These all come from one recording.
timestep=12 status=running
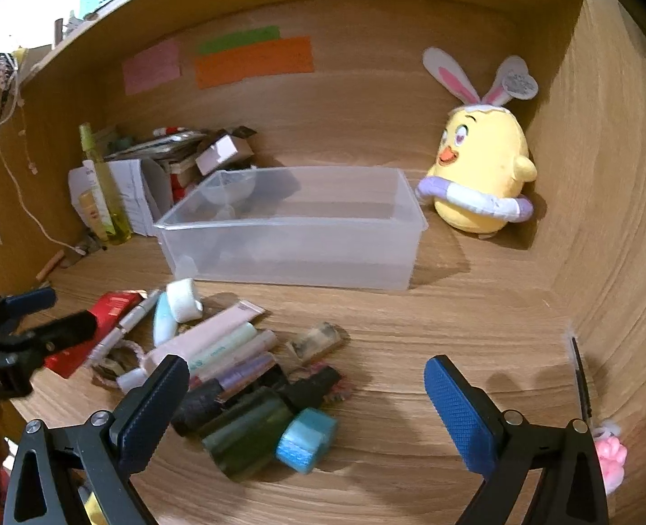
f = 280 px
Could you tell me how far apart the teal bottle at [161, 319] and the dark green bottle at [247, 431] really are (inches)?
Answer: About 6.1 inches apart.
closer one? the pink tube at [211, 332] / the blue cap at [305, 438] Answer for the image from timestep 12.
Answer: The blue cap sits closer.
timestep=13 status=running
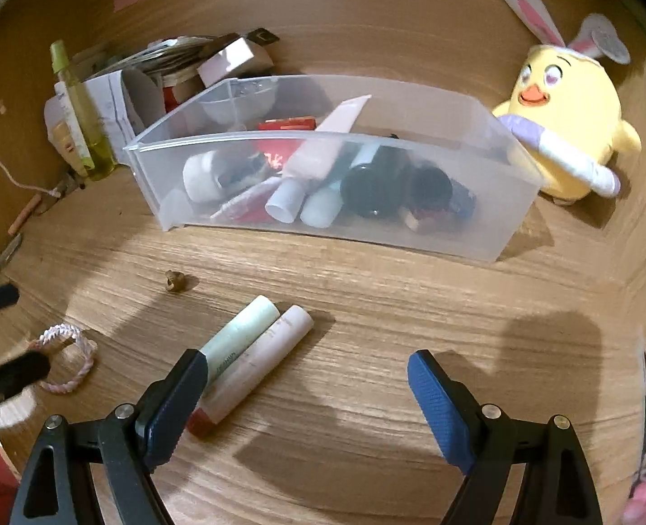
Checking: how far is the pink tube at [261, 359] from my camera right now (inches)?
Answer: The pink tube at [261, 359] sits about 4.6 inches away.
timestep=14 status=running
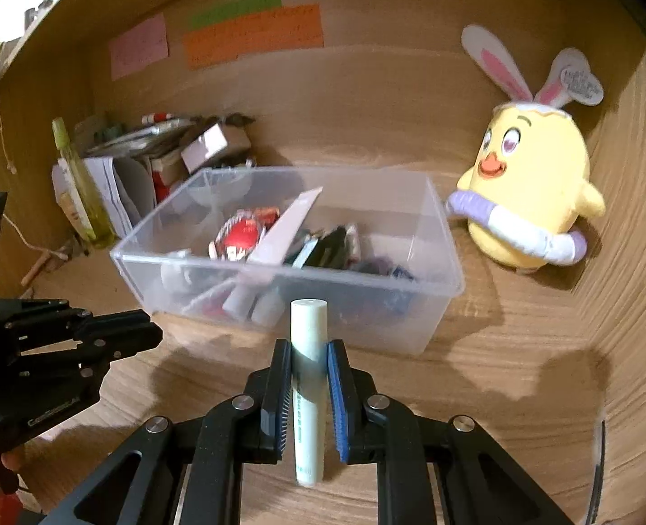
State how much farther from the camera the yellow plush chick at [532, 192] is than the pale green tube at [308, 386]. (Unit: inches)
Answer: Around 2.9 inches, I think.
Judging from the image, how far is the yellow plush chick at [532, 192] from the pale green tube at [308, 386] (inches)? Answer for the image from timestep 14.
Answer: Around 9.1 inches.
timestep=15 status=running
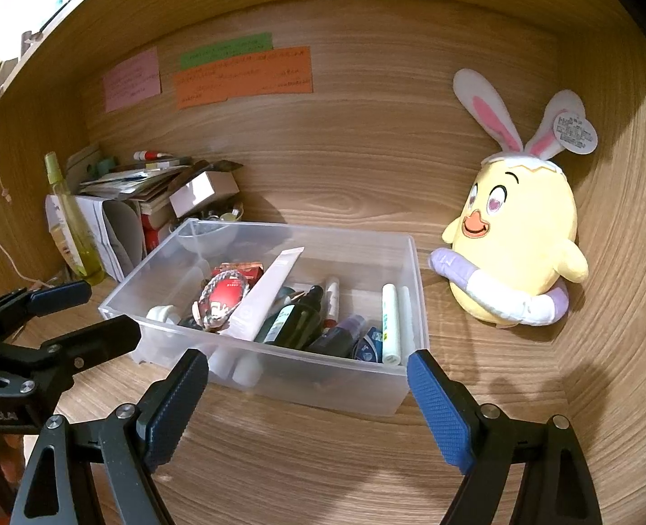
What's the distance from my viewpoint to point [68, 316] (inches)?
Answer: Roughly 10.6 inches.
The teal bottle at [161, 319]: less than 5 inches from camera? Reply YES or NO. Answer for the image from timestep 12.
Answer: NO.
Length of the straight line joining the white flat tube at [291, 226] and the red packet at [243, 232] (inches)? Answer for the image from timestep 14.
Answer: Close to 2.3 inches.
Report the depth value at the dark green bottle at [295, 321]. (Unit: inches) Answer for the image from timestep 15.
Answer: Depth: 8.6 inches.
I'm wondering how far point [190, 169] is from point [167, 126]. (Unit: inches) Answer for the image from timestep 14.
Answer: Straight line: 2.7 inches.
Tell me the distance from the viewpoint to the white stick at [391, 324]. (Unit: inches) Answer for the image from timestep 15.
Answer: 9.5 inches, roughly.
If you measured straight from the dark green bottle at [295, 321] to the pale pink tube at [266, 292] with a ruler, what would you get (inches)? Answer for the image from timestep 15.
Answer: ~1.9 inches
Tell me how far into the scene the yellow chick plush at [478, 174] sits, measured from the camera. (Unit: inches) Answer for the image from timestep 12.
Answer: Roughly 10.8 inches.
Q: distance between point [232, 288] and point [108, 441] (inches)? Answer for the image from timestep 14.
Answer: About 6.3 inches apart.
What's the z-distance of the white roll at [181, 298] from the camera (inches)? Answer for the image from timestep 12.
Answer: Estimated at 8.7 inches.
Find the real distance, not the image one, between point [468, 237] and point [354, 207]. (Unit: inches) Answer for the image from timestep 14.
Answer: That's roughly 5.7 inches.
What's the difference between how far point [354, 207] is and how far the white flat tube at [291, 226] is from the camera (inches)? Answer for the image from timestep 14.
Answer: Close to 1.9 inches.
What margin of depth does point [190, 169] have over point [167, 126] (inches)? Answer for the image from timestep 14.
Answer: My estimate is 1.8 inches.
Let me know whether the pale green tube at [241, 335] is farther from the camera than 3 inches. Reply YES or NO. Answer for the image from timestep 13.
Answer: YES.
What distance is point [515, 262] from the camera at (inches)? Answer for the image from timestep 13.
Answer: The depth is 6.7 inches.
